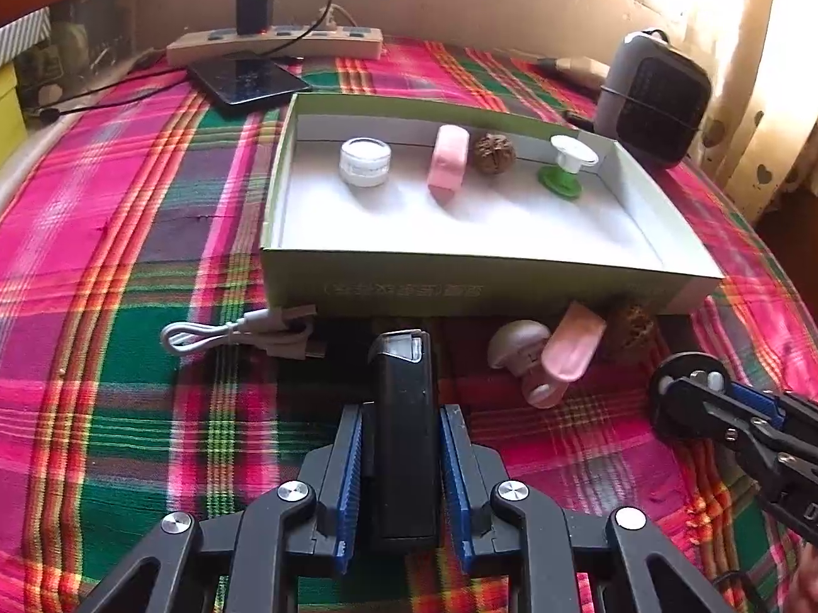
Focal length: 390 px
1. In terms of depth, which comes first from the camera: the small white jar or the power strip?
the small white jar
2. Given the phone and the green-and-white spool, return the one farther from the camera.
the phone
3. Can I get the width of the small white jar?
about 3 cm
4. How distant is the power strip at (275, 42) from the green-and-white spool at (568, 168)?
about 34 cm
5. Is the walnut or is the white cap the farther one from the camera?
the walnut
